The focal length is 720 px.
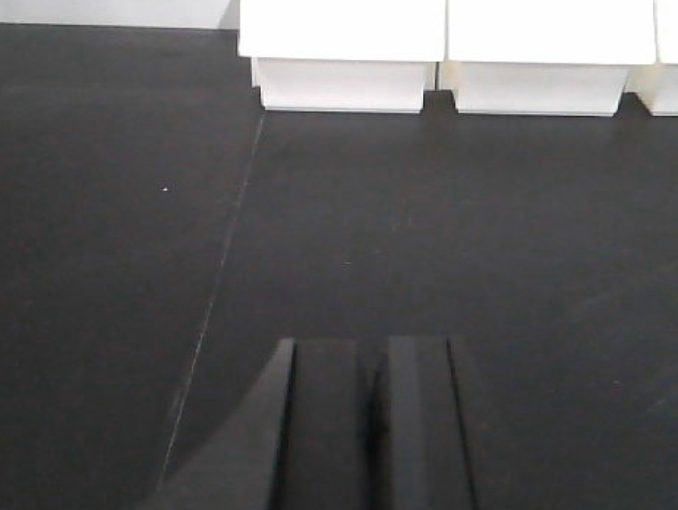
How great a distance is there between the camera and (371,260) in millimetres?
409

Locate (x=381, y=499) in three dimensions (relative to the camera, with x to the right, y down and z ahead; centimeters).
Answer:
(0.5, 2.7, 8.2)

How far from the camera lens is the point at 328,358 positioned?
106mm

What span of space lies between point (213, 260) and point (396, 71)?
232 millimetres

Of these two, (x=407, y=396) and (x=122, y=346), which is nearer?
(x=407, y=396)

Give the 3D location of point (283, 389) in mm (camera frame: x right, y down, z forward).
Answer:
(-7, 18, 99)

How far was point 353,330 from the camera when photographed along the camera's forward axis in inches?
14.18

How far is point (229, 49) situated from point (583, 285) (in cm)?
44.3

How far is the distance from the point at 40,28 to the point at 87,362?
1.674 feet

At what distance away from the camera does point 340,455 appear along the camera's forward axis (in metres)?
0.089

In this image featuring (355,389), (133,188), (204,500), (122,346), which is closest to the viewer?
(204,500)

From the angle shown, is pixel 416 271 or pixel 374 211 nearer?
pixel 416 271

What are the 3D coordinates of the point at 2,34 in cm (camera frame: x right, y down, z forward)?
(-32.8, -21.5, 71.1)

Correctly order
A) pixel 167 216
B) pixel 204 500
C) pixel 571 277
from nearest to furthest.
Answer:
pixel 204 500 → pixel 571 277 → pixel 167 216

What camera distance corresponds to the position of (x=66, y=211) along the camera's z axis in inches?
17.66

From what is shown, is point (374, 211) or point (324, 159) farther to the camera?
point (324, 159)

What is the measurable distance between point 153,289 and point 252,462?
1.034 ft

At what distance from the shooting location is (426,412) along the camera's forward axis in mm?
93

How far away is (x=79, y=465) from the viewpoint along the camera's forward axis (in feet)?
0.969

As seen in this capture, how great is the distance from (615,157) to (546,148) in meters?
0.049

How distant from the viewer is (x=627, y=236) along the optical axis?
0.430 meters

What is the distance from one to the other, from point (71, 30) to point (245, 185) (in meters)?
0.370

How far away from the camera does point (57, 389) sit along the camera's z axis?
32.9 cm
